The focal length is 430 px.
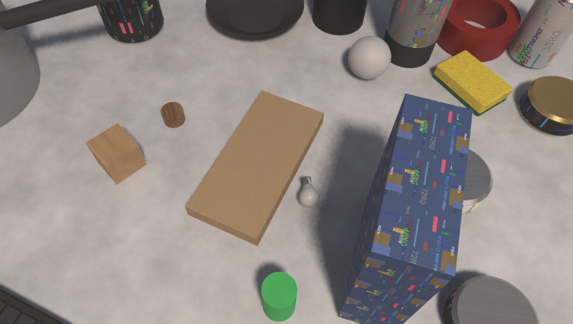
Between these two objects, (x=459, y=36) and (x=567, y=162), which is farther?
(x=459, y=36)

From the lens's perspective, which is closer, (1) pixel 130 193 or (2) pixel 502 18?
(1) pixel 130 193

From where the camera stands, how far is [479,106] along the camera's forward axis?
0.589m

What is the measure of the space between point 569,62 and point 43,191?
2.514ft

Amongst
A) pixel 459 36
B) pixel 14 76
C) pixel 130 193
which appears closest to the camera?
pixel 130 193

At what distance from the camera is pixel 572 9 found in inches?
22.11

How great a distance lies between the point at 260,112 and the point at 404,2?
240 millimetres

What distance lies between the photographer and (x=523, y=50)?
25.16 inches

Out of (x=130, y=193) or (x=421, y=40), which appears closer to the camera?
(x=130, y=193)

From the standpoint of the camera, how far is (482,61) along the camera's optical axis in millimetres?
660

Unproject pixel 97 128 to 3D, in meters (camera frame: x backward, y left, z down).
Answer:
(-0.579, 0.252, -0.045)

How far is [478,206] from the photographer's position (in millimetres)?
527

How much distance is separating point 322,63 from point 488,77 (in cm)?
23.5

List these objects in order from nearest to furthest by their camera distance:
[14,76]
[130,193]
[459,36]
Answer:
[130,193] < [14,76] < [459,36]

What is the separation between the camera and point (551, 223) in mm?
517

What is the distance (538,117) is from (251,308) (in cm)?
44.5

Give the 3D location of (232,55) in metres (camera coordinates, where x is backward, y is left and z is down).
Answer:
(-0.659, 0.082, -0.163)

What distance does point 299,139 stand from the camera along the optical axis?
0.548 meters

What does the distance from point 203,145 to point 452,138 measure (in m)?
0.327

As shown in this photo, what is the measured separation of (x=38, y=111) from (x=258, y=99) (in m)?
0.302

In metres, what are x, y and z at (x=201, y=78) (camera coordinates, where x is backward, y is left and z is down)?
(-0.631, 0.124, -0.122)

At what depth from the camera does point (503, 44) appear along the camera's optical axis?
0.641 m

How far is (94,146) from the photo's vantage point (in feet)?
1.674
